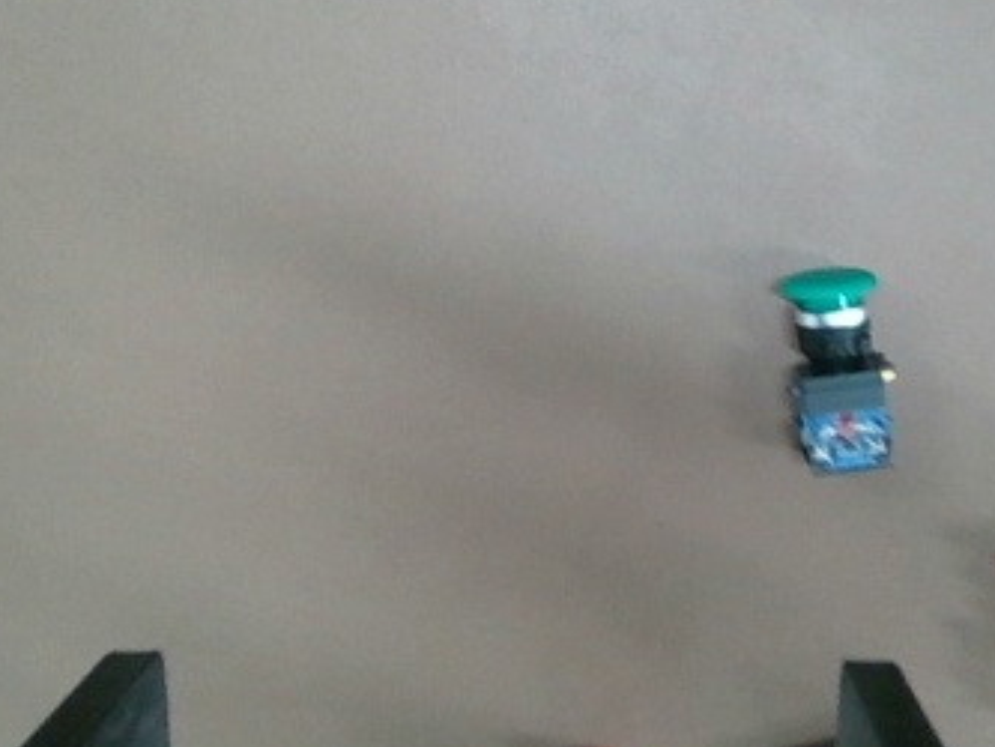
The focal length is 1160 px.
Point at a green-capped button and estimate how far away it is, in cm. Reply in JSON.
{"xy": [838, 288], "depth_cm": 45.0}
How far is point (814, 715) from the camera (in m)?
0.498
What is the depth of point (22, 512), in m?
0.511
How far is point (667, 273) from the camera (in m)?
0.484
